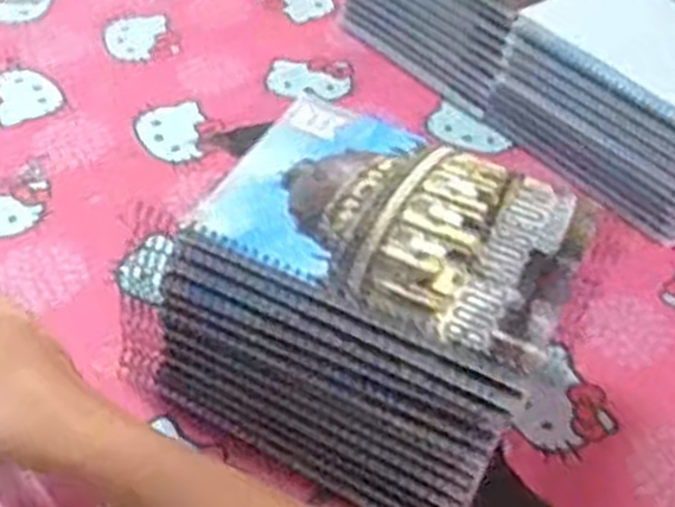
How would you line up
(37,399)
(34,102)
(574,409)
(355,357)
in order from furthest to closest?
(34,102) > (574,409) > (355,357) > (37,399)

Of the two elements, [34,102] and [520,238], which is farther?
[34,102]

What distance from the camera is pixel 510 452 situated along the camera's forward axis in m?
0.605

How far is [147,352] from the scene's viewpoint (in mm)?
578

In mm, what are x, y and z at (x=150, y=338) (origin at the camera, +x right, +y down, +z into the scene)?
(-115, 51, 574)

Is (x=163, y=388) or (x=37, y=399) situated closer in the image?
(x=37, y=399)

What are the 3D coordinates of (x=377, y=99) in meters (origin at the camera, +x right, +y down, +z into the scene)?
(0.037, -0.145, 0.867)

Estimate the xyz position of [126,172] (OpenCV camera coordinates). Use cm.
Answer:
(-17.3, -6.6, 75.1)

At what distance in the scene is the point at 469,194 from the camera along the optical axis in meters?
0.546

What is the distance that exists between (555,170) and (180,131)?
330 mm

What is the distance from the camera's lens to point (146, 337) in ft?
1.884

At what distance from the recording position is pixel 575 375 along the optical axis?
65.6 centimetres

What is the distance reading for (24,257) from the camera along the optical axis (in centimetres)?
67.2

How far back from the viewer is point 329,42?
92.4 cm

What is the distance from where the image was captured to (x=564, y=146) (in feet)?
2.639

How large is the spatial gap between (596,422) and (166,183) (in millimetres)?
364

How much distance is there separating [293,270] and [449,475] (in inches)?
5.54

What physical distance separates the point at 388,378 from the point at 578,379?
0.217 meters

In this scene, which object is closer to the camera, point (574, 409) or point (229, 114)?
point (574, 409)

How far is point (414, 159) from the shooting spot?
1.842ft

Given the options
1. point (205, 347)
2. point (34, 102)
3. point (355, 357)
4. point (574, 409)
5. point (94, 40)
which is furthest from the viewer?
point (94, 40)

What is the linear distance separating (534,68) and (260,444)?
15.93 inches
